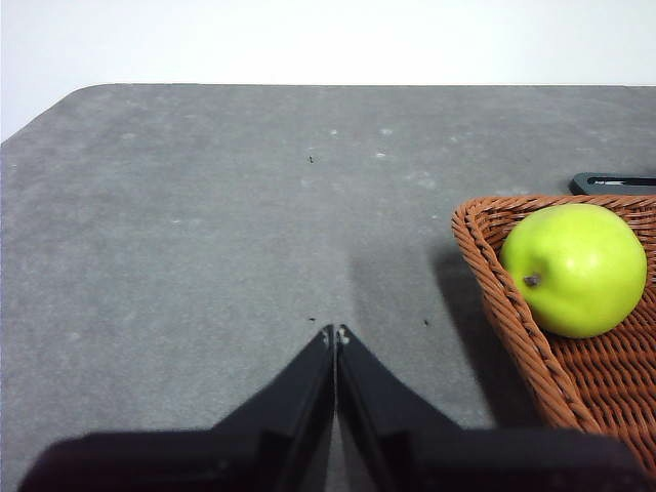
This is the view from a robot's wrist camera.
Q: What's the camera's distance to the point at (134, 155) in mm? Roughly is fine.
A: 500 mm
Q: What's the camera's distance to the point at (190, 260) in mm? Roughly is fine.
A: 348 mm
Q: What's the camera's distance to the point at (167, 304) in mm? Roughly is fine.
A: 307 mm
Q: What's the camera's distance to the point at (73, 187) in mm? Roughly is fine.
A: 437 mm
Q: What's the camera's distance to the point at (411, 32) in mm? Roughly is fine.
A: 707 mm
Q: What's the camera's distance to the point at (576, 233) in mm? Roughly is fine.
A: 240 mm
